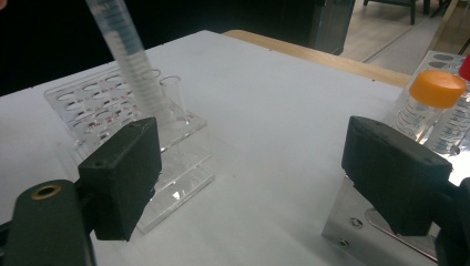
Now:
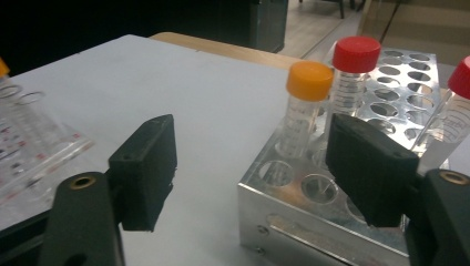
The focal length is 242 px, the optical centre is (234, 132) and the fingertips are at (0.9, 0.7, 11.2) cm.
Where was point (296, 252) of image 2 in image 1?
[387, 249]
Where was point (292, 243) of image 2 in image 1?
[385, 239]
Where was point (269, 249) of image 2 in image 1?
[354, 243]
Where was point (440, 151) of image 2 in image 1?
out of view
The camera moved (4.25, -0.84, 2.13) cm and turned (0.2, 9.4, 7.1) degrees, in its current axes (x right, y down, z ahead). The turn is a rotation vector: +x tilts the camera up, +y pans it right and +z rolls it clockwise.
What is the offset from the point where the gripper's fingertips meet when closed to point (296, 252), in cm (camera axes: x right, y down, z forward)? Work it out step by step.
In image 1: (387, 249)
Lens distortion: small
With the camera's turn undone = (387, 249) rotated by (-0.2, -9.4, -7.1) degrees = (348, 224)
Shift in x = 348 - 296 = 52 px
Pixels from centre = 348 - 234 = 114 px
Depth = (focal length * move right - pixels from centre * move ahead) / shift = (242 * 4.25 - 114 * 2.13) / 52 = (1028.5 - 242.82) / 52 = 785.68 / 52 = 15.1 cm
Right of the camera = (x - centre x) * depth / focal length = (296 - 234) * 15.1 / 242 = 3.9 cm
Down from the camera = (y - centre y) * depth / focal length = (252 - 132) * 15.1 / 242 = 7.5 cm
From the fingertips = (right, down, depth) - fingertips = (3.9, 7.5, 15.1) - (0.9, 0.7, 11.2) = (3.0, 6.8, 3.9) cm
Between the fingers? no
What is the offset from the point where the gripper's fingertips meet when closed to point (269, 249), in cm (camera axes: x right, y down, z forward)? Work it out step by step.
In image 1: (354, 243)
Lens distortion: small
With the camera's turn undone = (354, 243) rotated by (-0.2, -9.4, -7.1) degrees = (320, 224)
Shift in x = 320 - 269 = 51 px
Pixels from centre = 320 - 234 = 86 px
Depth = (focal length * move right - pixels from centre * move ahead) / shift = (242 * 4.25 - 86 * 2.13) / 51 = (1028.5 - 183.18) / 51 = 845.32 / 51 = 16.6 cm
Right of the camera = (x - centre x) * depth / focal length = (269 - 234) * 16.6 / 242 = 2.4 cm
Down from the camera = (y - centre y) * depth / focal length = (249 - 132) * 16.6 / 242 = 8.0 cm
From the fingertips = (right, down, depth) - fingertips = (2.4, 8.0, 16.6) - (0.9, 0.7, 11.2) = (1.5, 7.3, 5.4) cm
Between the fingers? no
